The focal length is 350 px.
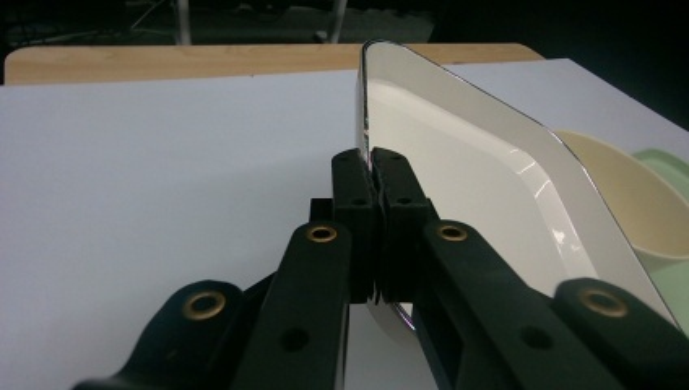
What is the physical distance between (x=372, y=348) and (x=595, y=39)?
1126mm

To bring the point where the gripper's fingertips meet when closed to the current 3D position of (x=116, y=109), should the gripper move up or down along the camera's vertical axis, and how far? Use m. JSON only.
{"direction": "up", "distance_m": 0.062}

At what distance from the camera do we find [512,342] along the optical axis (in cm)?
4.9

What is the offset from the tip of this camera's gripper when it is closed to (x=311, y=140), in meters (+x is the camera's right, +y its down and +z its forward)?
(-0.034, -0.043, 0.199)

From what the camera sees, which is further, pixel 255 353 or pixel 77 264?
pixel 77 264

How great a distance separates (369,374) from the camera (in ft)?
0.606

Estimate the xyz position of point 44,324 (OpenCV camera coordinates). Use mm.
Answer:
(-142, 61, 166)

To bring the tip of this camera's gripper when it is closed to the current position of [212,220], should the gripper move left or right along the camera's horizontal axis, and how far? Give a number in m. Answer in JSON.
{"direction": "left", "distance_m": 0.090}

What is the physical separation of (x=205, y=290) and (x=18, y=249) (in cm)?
19.1

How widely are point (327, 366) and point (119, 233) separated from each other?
0.205 metres

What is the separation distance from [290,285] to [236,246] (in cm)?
16.6

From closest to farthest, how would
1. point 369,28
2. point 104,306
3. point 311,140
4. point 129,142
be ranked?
1. point 104,306
2. point 129,142
3. point 311,140
4. point 369,28

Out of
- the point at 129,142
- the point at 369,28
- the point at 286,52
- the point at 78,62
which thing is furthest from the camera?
the point at 369,28

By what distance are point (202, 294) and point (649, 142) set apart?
63.3cm

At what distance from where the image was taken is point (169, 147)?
26.1cm

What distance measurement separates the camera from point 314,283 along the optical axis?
6.3 centimetres

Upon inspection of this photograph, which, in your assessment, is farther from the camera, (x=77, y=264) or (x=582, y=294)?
(x=77, y=264)

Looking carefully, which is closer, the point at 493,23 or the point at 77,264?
the point at 77,264

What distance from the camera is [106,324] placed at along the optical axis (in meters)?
0.172

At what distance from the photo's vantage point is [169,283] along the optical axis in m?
0.192

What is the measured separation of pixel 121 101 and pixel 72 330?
0.188m

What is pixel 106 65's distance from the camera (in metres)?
0.342

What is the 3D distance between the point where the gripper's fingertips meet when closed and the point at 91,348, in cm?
15.5

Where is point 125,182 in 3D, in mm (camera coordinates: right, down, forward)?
(-143, -8, 230)

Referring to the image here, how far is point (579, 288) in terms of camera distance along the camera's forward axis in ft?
0.206

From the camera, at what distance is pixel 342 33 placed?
207.0cm

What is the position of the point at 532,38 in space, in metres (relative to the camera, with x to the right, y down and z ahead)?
(0.605, -0.507, 1.130)
